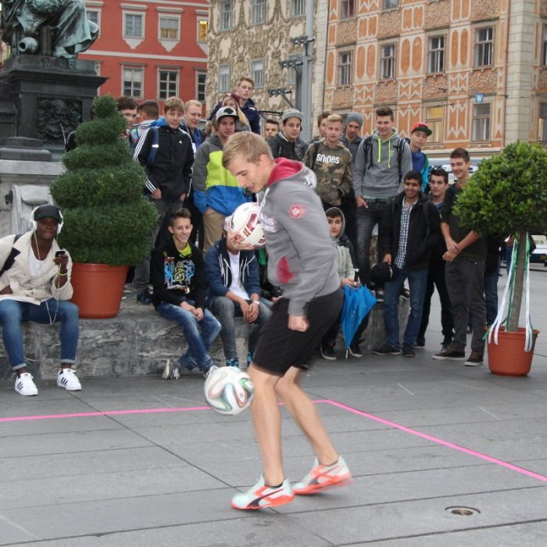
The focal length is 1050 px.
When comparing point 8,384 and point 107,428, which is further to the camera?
point 8,384

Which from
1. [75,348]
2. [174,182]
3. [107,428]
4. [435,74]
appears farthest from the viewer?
[435,74]

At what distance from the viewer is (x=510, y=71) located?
141 feet

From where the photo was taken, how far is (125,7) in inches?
2665

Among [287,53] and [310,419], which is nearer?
[310,419]

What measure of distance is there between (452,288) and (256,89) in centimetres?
4759

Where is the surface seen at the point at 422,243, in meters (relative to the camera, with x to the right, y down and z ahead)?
(1.47, -0.30, 10.39)

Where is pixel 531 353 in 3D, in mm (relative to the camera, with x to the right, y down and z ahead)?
(2295, 712, 9352)

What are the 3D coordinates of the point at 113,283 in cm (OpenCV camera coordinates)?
(-133, 8, 874)

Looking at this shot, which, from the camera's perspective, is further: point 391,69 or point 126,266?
point 391,69

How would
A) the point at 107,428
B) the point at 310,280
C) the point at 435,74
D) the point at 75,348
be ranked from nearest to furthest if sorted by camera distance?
the point at 310,280
the point at 107,428
the point at 75,348
the point at 435,74

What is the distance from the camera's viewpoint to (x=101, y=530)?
4777mm

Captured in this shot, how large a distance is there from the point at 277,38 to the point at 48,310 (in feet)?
159

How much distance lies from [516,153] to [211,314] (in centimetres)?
302

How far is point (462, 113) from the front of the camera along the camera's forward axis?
44.9 meters

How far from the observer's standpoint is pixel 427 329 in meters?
12.4

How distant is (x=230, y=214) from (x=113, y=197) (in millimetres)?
1920

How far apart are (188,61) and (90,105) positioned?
58.5m

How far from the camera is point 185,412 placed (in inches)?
296

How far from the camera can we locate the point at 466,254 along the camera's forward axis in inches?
398

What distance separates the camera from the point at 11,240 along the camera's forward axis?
8.34m

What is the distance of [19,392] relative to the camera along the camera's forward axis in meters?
7.93

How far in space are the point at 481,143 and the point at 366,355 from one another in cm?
3515
